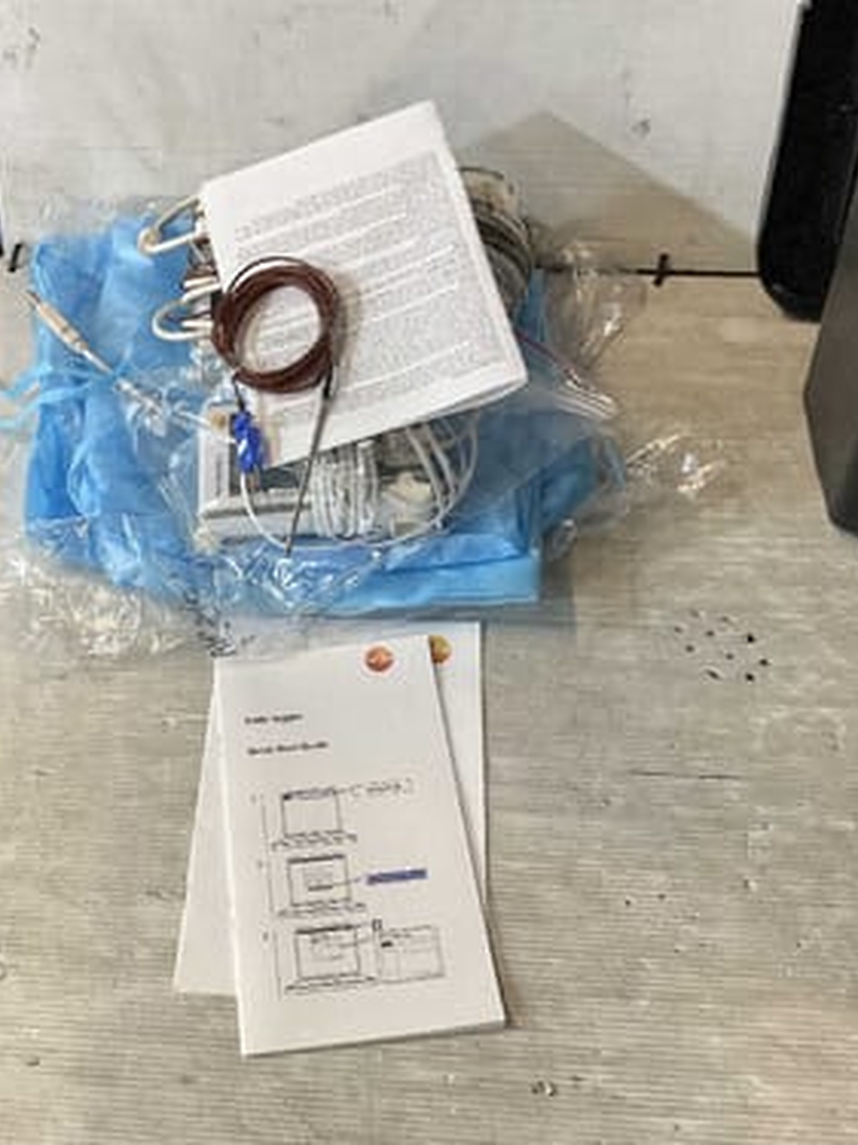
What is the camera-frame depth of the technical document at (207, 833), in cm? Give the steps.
Opposite edges: (477, 623), (177, 991)
True span parallel to the image plane ≈ 23.7 cm
Span in pixels = √((477 - 177)² + (991 - 623)²) = 475 px
Focal length ≈ 1280 px
Depth = focal length · true span / span in pixels = 1280 · 23.7 / 475 = 63.9 cm
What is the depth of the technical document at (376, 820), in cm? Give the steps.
Opposite edges: (324, 648), (374, 1043)
True span parallel to the image plane ≈ 19.4 cm
Span in pixels = √((374 - 324)² + (1043 - 648)²) = 398 px
Depth = focal length · true span / span in pixels = 1280 · 19.4 / 398 = 62.4 cm
